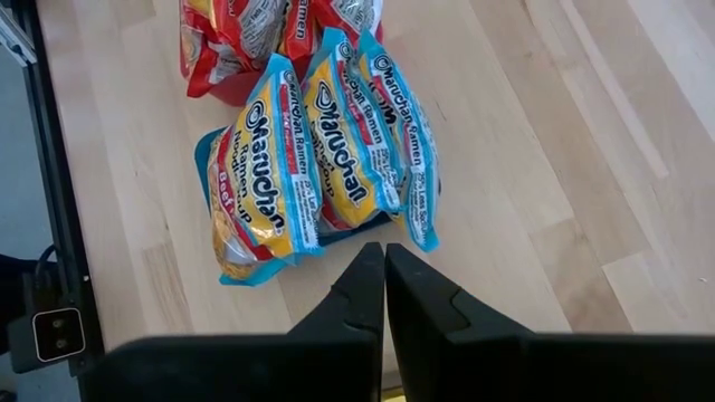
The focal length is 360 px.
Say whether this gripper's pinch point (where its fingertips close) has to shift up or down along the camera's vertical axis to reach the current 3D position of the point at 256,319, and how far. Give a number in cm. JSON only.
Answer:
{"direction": "down", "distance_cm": 9.5}

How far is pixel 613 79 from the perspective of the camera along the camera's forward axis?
13.78 inches

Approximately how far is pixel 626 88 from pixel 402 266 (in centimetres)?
38.1

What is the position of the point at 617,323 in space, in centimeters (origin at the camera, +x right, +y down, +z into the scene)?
(22.8, 10.6, 31.2)

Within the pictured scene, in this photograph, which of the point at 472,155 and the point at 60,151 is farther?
the point at 60,151

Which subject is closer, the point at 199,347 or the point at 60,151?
the point at 199,347

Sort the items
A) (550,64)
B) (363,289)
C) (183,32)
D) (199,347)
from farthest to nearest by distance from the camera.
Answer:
(550,64)
(183,32)
(363,289)
(199,347)

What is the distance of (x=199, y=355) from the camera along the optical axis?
1.34 inches

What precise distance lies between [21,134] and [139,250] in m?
0.207

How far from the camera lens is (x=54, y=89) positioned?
0.421 m

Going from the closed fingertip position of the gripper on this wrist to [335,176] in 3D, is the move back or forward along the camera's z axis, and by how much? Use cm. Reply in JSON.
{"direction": "forward", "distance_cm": 13.5}

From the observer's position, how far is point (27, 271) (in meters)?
0.346

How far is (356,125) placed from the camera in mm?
238

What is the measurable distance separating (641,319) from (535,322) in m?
0.088

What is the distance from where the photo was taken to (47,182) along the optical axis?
39.5 centimetres

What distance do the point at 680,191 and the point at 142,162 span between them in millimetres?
530

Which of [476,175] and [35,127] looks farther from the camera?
[35,127]

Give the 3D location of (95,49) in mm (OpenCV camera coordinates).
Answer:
(-305, -178, 423)

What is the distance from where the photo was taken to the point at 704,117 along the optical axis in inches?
13.16

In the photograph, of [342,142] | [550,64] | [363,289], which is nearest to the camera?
[363,289]

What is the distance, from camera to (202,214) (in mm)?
371

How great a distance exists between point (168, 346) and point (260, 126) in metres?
0.222

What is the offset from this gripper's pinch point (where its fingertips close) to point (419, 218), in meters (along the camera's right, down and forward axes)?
(0.032, -0.007, 0.129)

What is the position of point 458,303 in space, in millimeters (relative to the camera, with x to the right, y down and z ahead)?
(20, 20, 69)

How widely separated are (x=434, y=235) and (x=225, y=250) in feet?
0.495

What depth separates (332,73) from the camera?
237mm

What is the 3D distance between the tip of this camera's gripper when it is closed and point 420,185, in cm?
13.0
